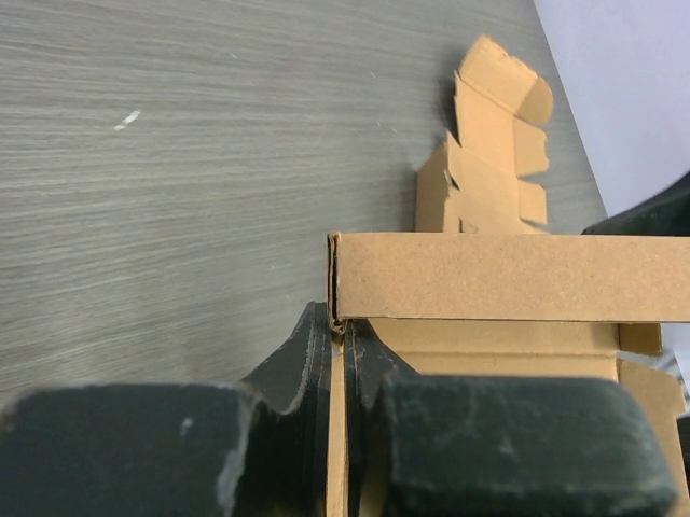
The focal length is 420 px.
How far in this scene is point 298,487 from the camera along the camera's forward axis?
6.0cm

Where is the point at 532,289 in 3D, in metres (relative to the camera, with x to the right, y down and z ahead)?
(0.048, 0.007, 0.108)

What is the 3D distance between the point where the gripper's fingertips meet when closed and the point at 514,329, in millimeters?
87

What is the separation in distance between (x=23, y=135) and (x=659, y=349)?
14.13 inches

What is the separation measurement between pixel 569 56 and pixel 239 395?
85.5 cm

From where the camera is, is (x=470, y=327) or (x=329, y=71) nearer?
(x=470, y=327)

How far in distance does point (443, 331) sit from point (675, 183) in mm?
210

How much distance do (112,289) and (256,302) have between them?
3.76 inches

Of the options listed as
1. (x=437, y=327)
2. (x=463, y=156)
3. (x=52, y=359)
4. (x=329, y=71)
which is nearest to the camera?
(x=437, y=327)

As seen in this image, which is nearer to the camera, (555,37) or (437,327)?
(437,327)

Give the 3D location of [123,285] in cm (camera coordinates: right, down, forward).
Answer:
(-14.2, 1.6, 26.9)

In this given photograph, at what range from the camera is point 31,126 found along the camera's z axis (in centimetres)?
26.2

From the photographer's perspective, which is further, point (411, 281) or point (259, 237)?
point (259, 237)

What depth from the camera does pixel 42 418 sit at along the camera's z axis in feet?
0.104

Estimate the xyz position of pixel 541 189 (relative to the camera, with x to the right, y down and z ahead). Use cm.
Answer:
(26.2, -9.6, 56.5)

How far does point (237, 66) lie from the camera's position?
0.355 meters

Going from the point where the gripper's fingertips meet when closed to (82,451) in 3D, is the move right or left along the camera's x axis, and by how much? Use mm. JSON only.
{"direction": "left", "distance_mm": 16}

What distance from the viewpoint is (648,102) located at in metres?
0.634

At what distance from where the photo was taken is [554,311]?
0.350 feet

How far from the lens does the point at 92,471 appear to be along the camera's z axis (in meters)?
0.030

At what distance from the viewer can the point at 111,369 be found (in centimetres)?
25.5

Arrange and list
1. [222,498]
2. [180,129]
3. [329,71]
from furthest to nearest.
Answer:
[329,71] > [180,129] > [222,498]

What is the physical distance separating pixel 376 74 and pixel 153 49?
0.225 metres

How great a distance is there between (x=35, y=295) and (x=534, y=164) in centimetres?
55.5

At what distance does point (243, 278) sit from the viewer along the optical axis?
1.031 ft

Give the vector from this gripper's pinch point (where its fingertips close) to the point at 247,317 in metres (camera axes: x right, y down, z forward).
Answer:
(-0.069, 0.023, 0.160)

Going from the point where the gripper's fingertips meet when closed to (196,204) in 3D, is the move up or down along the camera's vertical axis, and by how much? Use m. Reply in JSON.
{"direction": "up", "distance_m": 0.060}
